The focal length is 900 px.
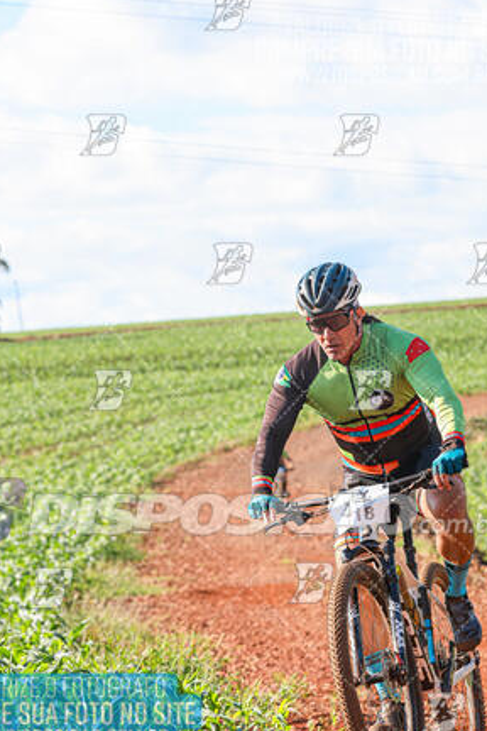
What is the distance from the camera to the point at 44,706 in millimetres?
4749

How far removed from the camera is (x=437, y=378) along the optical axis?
4702 mm

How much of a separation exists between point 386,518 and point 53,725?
2.07 metres

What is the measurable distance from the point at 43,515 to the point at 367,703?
10.8 m

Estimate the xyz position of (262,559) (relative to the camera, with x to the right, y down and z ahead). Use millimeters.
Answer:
(297, 2951, 13602)

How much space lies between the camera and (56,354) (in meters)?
49.1

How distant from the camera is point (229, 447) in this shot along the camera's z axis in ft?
82.5

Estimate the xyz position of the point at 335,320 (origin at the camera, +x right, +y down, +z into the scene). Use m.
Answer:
(0.48, -0.23, 4.72)

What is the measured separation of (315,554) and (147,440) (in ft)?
42.6

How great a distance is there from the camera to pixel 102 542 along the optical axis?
13.1 metres

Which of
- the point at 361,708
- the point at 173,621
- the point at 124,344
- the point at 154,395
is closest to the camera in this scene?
the point at 361,708

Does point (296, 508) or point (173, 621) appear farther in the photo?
point (173, 621)

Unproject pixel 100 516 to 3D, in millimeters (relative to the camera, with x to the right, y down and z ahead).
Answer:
(-2299, 2434, 14348)

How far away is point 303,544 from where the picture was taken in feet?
47.4

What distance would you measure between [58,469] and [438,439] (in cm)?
1703

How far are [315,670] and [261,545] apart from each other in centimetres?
683

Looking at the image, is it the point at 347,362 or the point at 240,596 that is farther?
the point at 240,596

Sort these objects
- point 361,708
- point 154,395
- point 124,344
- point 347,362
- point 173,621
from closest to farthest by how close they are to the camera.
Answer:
point 361,708 → point 347,362 → point 173,621 → point 154,395 → point 124,344

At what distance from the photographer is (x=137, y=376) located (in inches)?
1657

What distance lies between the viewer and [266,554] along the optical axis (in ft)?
45.8

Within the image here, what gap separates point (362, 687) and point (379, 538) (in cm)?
75

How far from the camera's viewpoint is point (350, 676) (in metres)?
4.07

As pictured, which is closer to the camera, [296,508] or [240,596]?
[296,508]
